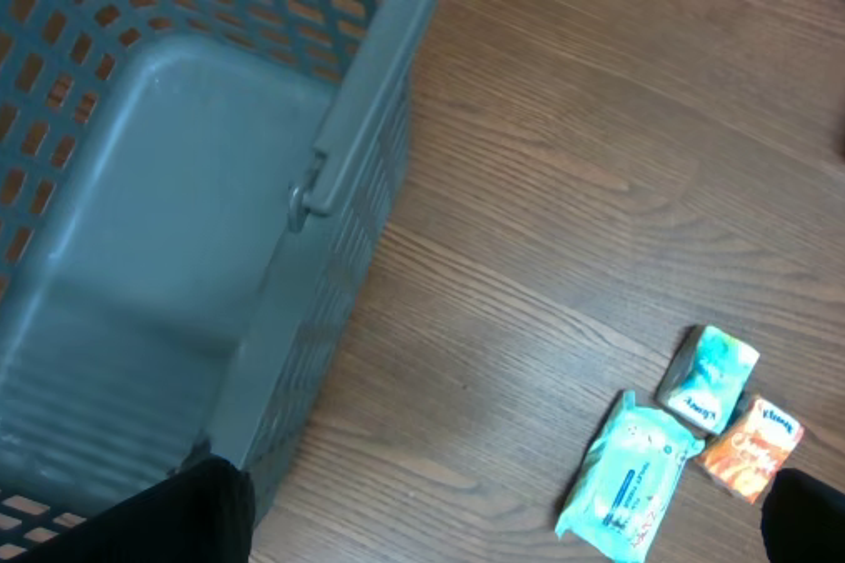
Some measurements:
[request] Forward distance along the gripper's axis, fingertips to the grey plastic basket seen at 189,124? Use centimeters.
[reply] 37.1 cm from the fingertips.
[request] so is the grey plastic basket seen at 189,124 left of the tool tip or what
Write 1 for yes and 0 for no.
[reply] 1
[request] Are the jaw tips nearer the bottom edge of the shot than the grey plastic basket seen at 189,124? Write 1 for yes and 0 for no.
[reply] 1.
